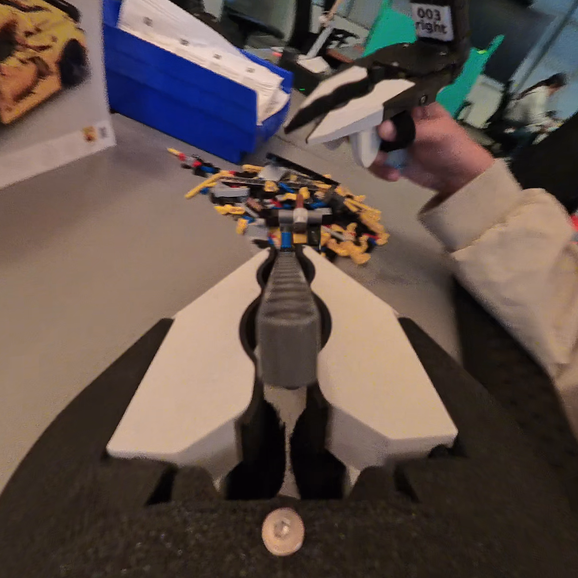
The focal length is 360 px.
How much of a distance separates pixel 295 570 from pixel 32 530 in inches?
1.57

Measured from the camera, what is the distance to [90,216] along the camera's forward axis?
31.9 cm

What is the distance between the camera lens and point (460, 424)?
0.069 metres

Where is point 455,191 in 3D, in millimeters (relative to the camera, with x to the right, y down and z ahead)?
(174, -102, 367)

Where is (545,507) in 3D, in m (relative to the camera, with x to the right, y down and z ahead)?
(0.041, 0.034, 0.056)

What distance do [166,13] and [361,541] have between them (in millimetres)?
697

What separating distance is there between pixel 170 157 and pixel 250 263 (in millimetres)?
390

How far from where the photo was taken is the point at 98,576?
46mm

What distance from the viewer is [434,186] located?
1.242ft

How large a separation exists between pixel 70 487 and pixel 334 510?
0.141ft

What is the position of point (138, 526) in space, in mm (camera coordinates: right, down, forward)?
(-21, 33, 51)

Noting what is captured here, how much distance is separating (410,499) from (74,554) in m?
0.050

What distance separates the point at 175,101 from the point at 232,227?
21.0 centimetres

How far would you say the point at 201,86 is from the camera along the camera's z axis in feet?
1.439

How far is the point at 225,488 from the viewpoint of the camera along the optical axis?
19.5cm

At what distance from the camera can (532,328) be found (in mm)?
347

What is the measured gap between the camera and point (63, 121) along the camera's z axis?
34.5 cm

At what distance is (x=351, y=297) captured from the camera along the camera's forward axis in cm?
10.3
